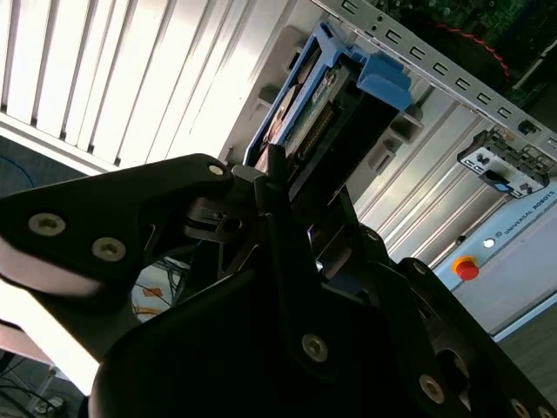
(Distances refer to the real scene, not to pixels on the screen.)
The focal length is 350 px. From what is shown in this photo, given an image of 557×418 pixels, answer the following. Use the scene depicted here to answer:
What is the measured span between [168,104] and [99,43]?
0.342 feet

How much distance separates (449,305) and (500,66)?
240 millimetres

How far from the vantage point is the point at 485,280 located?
0.54m

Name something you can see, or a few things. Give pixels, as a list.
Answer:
- disk [317,91]

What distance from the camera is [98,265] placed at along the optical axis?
0.07 metres

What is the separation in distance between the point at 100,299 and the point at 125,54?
437 mm

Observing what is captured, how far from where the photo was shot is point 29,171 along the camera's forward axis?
145.2 cm

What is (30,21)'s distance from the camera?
40.5cm

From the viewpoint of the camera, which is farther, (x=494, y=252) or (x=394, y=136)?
(x=494, y=252)

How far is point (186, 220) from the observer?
10.5cm

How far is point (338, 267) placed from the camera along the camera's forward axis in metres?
0.12

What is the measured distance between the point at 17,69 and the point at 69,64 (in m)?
0.07

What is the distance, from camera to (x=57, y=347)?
0.07m

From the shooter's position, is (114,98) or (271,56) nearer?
(271,56)

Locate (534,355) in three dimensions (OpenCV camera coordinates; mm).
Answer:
(1496, 866, 1981)

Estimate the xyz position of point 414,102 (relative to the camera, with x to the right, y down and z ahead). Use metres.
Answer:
(0.174, -0.133, 0.434)

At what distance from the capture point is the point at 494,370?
0.09m

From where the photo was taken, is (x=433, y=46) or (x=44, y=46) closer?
(x=433, y=46)
